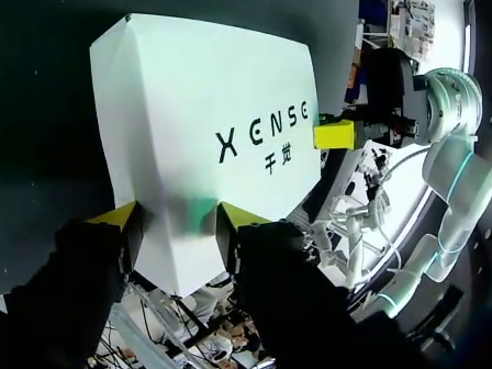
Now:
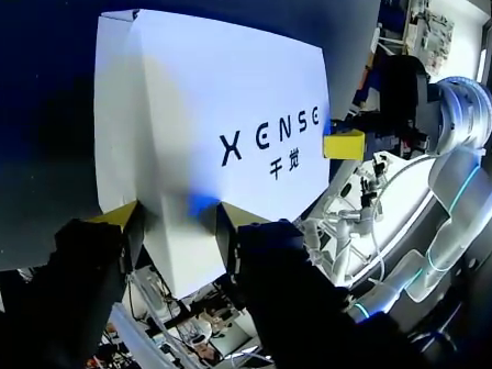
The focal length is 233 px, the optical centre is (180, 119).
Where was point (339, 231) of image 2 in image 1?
[349, 228]
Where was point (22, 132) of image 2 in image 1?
[24, 141]
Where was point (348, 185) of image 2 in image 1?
[352, 183]
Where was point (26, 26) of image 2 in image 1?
[26, 34]
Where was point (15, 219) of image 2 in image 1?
[20, 237]
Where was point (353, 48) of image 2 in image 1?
[336, 42]
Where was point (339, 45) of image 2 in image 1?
[322, 40]
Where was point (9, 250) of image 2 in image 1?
[14, 270]
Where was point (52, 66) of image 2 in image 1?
[51, 72]
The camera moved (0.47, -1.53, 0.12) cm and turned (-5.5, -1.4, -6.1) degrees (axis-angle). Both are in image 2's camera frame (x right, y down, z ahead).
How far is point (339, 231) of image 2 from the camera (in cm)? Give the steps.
Match in image 1: (349, 228)
Lens distortion: too large to triangulate
Depth ≈ 105.9 cm
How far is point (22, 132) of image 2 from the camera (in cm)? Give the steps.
Match in image 1: (24, 141)
Lens distortion: too large to triangulate
Depth ≈ 11.4 cm
